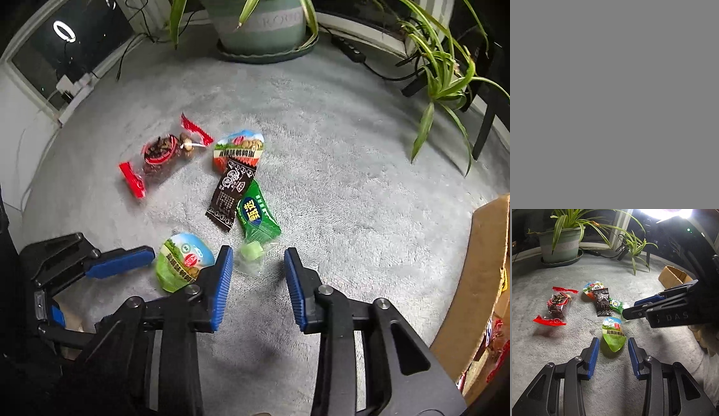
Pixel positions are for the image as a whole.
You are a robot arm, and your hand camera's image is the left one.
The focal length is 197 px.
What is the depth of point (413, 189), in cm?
13.1
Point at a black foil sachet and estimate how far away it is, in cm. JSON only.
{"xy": [230, 195], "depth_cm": 14.1}
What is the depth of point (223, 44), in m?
0.211
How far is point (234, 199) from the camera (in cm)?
14.0
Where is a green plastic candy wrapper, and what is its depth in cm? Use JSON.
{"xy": [258, 218], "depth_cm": 14.0}
